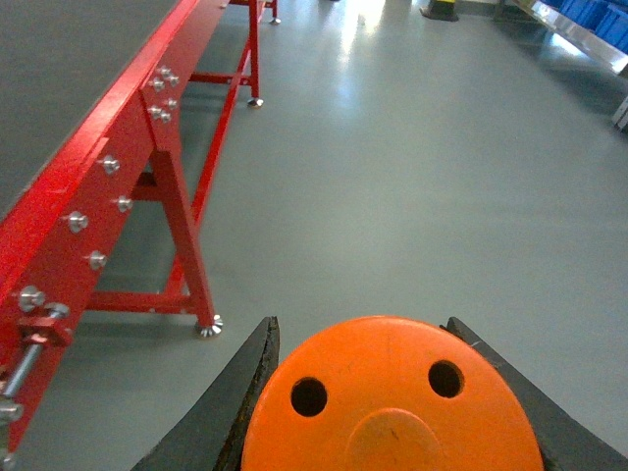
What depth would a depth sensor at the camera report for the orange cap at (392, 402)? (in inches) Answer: 2.5
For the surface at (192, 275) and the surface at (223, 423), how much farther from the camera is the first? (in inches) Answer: 35.5
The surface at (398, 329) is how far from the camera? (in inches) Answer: 2.7
